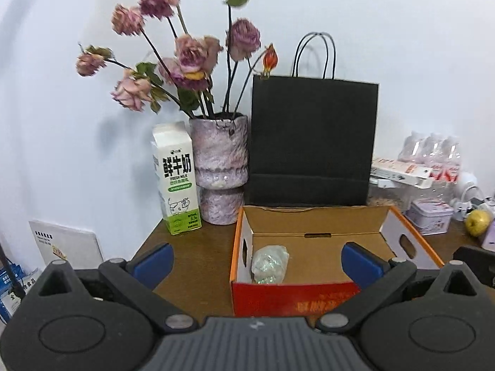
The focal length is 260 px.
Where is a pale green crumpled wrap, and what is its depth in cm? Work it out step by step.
Position in the image: (270, 264)
Opposite edges: (251, 264), (287, 264)
Size in the image = 287 − 251 = 36 px
True size ≈ 5.7 cm
Distance from the camera = focal length × true size ÷ size in the image = 260 × 5.7 ÷ 36 = 41.2 cm
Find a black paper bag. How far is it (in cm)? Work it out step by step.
Position in the image: (312, 142)
Opposite edges: (306, 207), (316, 78)
Size in the image = √((316 − 306)² + (207 − 78)²) = 129 px
True size ≈ 26.8 cm
Distance from the camera = focal length × true size ÷ size in the image = 260 × 26.8 ÷ 129 = 54.0 cm
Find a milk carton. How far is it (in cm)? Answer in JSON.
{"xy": [177, 179], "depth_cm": 51.9}
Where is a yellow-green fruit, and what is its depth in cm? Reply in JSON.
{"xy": [477, 222], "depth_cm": 47.2}
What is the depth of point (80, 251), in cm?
83.1
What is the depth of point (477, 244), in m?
0.466
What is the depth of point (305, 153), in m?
0.526
